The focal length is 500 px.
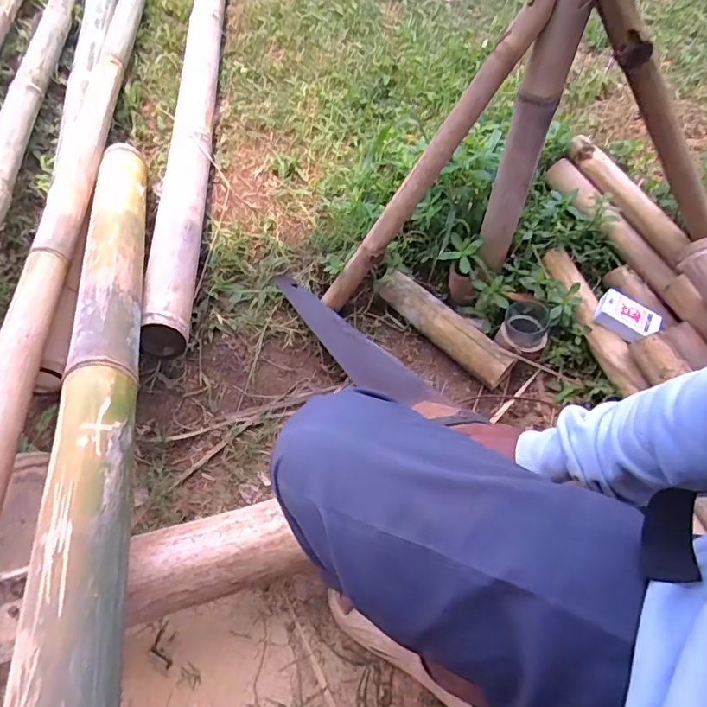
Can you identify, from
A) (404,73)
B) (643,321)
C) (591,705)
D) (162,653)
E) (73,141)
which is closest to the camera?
(591,705)

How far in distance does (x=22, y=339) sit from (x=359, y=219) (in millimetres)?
550

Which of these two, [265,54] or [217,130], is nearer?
[217,130]

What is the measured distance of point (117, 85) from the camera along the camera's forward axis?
3.673 ft

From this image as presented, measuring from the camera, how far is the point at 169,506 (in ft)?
2.405

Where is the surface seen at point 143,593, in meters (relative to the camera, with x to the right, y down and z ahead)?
(-0.221, 0.252, 0.541)

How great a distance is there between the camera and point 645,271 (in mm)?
886

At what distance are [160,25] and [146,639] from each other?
150.3 centimetres

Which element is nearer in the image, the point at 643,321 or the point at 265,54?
the point at 643,321

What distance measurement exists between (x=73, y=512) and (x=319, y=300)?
0.534m

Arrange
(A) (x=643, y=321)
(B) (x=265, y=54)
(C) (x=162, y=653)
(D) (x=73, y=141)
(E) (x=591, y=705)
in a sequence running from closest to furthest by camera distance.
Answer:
1. (E) (x=591, y=705)
2. (C) (x=162, y=653)
3. (A) (x=643, y=321)
4. (D) (x=73, y=141)
5. (B) (x=265, y=54)

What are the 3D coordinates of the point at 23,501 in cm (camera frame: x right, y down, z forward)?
(-42.5, 19.0, 65.6)

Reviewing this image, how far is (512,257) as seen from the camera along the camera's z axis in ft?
2.849

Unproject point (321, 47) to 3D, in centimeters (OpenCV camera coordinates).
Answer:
(-7.9, -78.1, 123.4)

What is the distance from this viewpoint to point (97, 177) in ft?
2.967

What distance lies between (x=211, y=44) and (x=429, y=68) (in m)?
0.534

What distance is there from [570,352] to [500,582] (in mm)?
586

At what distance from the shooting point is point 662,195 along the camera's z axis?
2.920 ft

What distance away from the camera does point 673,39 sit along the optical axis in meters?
1.194

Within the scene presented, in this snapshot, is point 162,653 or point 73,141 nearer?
point 162,653

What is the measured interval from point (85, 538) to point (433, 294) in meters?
0.638

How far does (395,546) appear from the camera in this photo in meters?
0.348

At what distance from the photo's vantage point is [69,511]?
0.467 m
